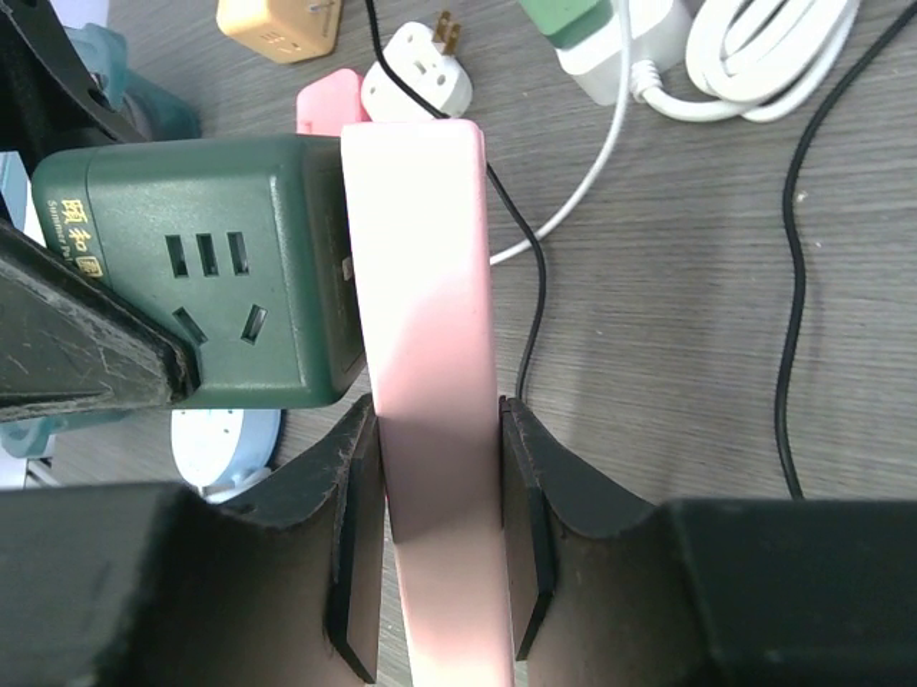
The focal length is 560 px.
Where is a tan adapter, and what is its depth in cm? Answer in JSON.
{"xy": [284, 29], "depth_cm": 35.0}
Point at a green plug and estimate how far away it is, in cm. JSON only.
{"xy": [568, 22], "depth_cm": 21.3}
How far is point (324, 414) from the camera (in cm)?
35.7
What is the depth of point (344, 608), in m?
0.084
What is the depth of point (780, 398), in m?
0.190
